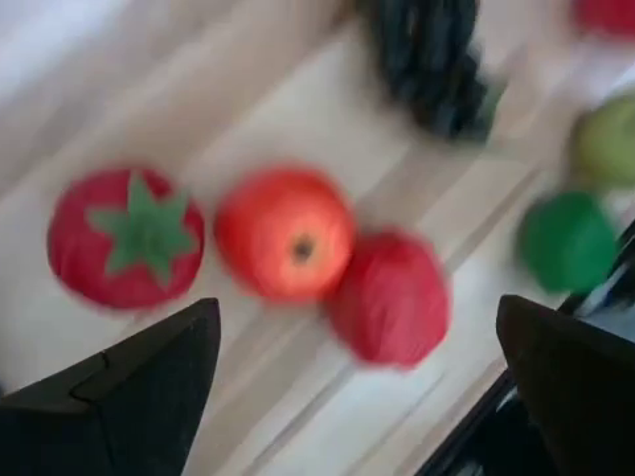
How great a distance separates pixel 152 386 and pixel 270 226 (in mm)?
135

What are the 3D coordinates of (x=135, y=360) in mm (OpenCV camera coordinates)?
(-31, 21, 72)

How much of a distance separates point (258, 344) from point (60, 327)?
11.3 centimetres

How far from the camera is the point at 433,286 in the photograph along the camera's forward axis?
10.00 inches

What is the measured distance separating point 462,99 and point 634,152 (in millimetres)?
158

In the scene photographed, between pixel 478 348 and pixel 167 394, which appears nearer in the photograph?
pixel 167 394

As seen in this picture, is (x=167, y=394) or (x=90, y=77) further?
(x=90, y=77)

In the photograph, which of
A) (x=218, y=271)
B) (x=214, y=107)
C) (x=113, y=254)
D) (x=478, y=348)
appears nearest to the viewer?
(x=113, y=254)

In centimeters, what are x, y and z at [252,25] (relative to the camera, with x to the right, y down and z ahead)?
(-3.5, -11.4, 23.1)

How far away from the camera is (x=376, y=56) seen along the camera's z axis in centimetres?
26.6

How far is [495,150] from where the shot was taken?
0.325 m

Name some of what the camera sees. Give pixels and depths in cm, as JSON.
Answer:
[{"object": "red apple", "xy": [286, 234], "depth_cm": 20.5}]

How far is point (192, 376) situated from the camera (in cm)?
8.8

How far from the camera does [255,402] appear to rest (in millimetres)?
287

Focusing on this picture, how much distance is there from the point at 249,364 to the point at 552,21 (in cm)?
33.2

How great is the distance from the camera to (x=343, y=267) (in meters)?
0.225

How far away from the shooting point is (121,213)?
18.0 centimetres

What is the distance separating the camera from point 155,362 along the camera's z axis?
0.074m
